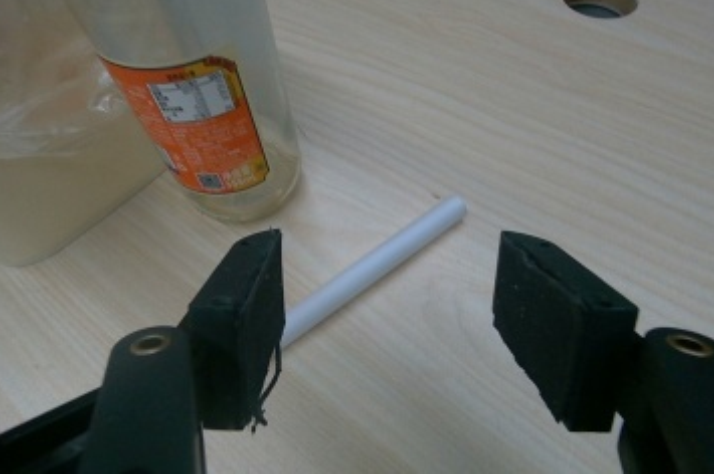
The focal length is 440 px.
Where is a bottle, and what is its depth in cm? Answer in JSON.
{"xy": [184, 43], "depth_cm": 14.3}
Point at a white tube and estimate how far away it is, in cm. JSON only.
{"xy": [433, 223], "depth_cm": 20.5}
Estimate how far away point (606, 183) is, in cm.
22.2
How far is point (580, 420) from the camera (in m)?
0.07
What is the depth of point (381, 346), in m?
0.18
